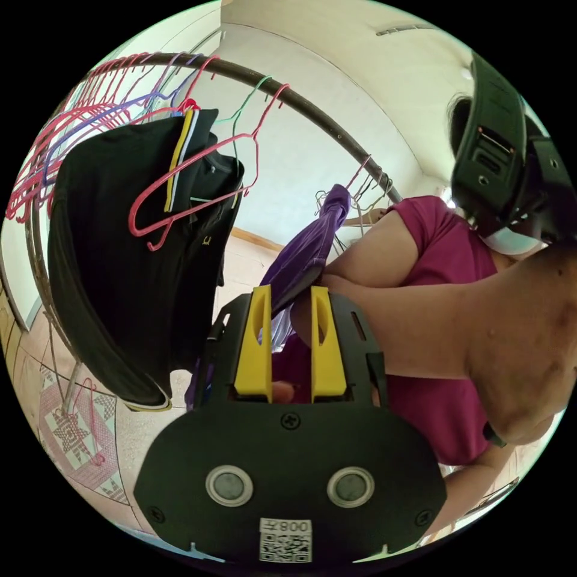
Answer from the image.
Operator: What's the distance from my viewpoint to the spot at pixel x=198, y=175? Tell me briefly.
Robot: The camera is separated from the spot at pixel x=198, y=175 by 35.9 cm.
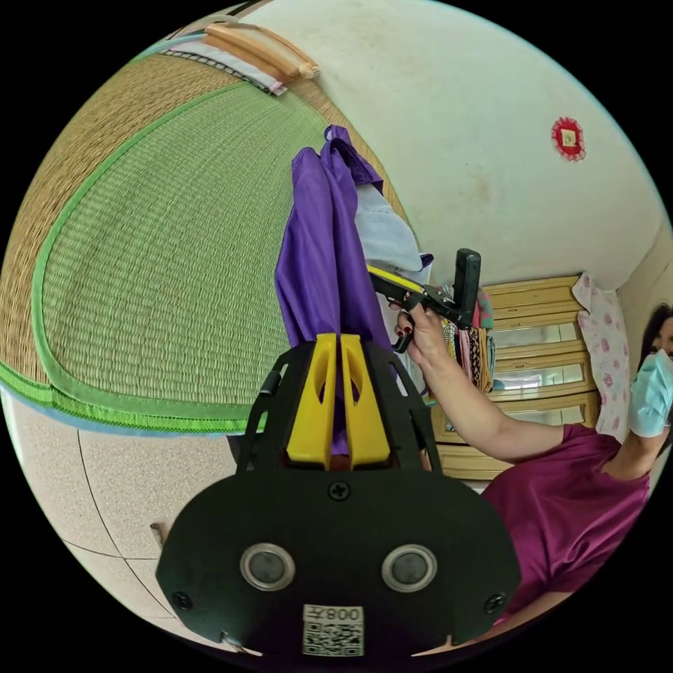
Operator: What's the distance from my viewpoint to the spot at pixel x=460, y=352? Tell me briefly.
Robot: The camera is separated from the spot at pixel x=460, y=352 by 112.7 cm.
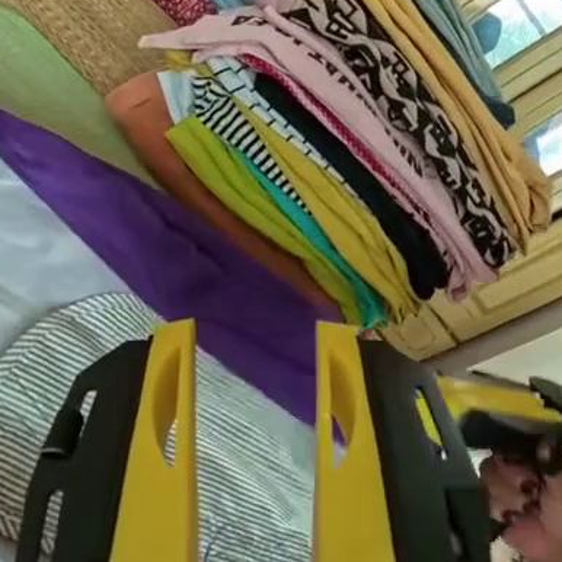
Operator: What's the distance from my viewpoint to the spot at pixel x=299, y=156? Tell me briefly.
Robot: The camera is separated from the spot at pixel x=299, y=156 by 53.5 cm.
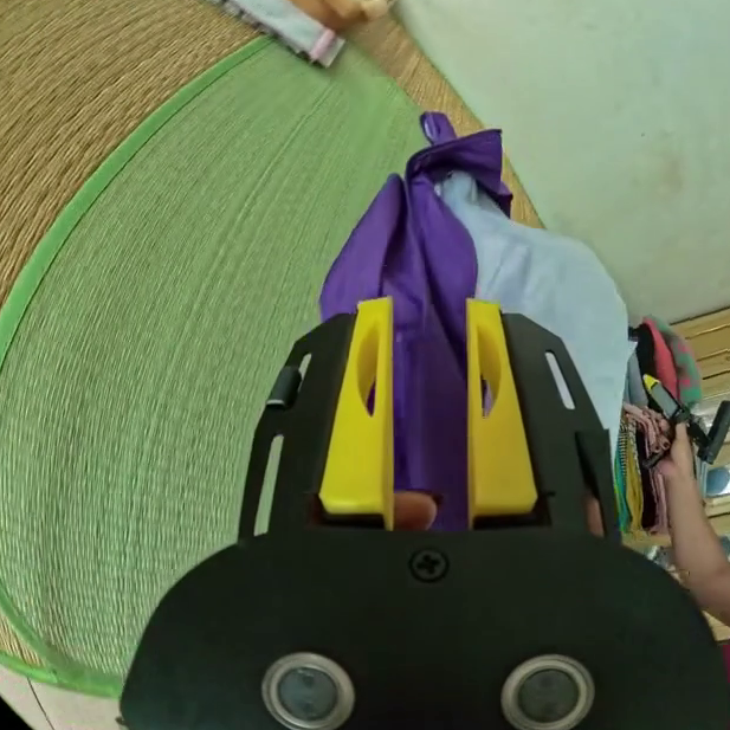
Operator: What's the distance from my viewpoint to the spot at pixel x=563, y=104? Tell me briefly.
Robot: The camera is separated from the spot at pixel x=563, y=104 by 71.5 cm.
